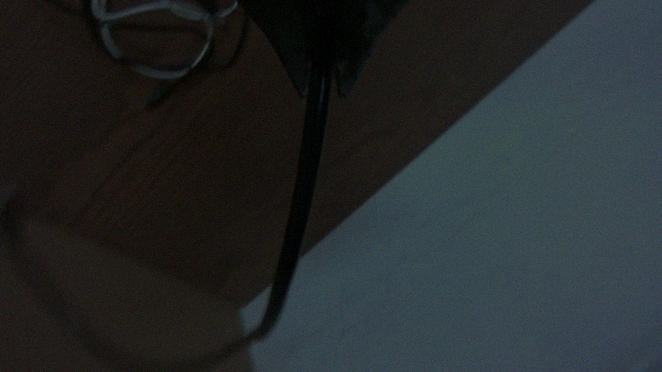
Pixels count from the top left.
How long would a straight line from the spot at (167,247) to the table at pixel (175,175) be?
4.6 inches.
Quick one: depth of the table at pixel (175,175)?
16.5 inches.
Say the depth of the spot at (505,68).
20.6 inches.
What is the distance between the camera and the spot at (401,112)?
19.5 inches.
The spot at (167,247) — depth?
18.5 inches.
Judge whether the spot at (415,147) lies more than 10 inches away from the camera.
Yes.
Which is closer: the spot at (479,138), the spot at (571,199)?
The spot at (571,199).
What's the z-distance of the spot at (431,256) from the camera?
17.6 inches.
